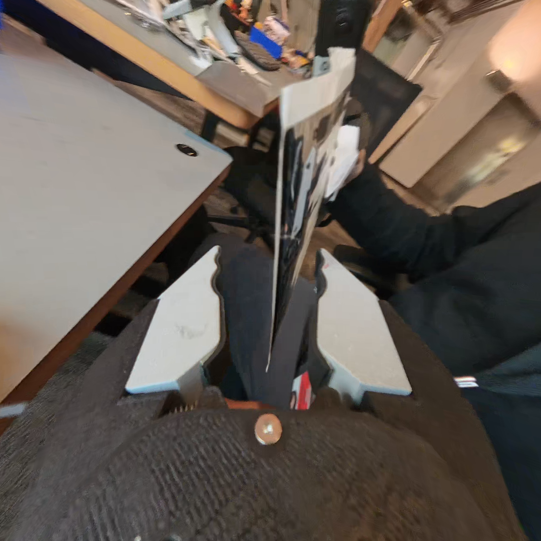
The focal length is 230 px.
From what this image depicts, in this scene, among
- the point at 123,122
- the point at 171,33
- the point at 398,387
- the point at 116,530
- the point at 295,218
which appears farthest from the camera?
the point at 171,33

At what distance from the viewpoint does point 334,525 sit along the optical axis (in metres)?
0.04

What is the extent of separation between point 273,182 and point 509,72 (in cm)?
594.8

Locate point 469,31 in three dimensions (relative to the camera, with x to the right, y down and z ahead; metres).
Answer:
(3.936, -4.722, 4.488)

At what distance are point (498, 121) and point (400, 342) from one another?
277.03 inches

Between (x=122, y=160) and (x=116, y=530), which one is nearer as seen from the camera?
(x=116, y=530)

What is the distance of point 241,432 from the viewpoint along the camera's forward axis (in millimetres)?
49

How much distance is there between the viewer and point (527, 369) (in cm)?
16.3

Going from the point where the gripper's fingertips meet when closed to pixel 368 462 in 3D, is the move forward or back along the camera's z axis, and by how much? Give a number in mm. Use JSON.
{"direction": "back", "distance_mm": 107}

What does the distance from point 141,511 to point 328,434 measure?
0.04 meters

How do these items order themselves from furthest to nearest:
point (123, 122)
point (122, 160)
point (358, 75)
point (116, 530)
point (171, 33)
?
point (358, 75) > point (171, 33) > point (123, 122) > point (122, 160) > point (116, 530)

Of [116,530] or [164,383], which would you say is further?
[164,383]

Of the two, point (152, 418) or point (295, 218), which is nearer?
point (152, 418)

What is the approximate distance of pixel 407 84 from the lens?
918mm

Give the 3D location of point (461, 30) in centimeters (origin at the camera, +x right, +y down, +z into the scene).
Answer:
(402.3, -505.3, 476.9)

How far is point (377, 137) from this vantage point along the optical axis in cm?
100.7

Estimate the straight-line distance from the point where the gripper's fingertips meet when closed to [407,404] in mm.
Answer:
112

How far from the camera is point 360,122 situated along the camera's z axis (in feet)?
0.76

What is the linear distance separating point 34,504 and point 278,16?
600.4 centimetres

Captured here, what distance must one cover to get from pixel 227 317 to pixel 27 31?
592mm

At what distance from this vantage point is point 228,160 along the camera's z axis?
1.363 ft

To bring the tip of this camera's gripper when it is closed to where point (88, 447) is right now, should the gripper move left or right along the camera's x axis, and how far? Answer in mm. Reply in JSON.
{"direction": "left", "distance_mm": 40}

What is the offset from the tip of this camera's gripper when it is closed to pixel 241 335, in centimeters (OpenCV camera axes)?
(-4.8, 12.2, 22.3)

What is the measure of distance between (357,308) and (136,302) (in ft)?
3.08

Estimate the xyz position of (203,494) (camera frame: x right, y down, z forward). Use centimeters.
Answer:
(-1.2, 4.1, 4.1)

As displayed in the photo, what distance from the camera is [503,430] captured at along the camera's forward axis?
0.15m

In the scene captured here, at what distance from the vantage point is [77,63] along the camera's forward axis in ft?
1.34
